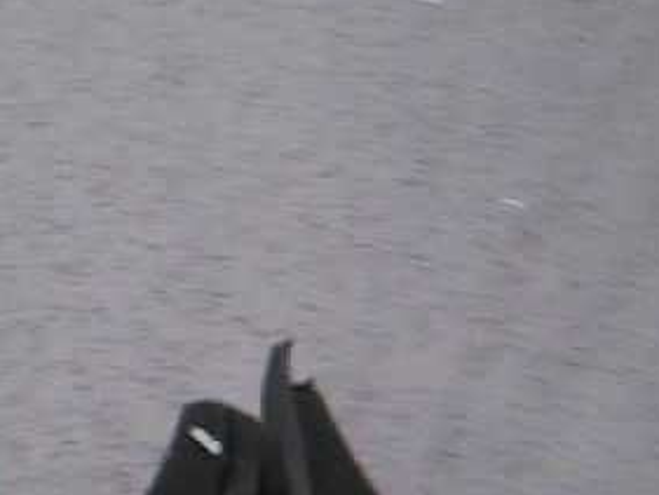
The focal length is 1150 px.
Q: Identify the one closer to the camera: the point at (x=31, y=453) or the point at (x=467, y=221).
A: the point at (x=31, y=453)
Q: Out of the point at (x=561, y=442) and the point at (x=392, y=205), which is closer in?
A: the point at (x=561, y=442)
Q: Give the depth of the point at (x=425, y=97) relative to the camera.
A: 52.7 centimetres
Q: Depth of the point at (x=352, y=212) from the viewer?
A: 48.6 centimetres
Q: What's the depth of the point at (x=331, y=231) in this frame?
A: 48.0 centimetres
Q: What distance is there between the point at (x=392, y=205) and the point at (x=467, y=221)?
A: 3.1 centimetres
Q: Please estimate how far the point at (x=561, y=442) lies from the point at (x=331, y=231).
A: 12.3 centimetres
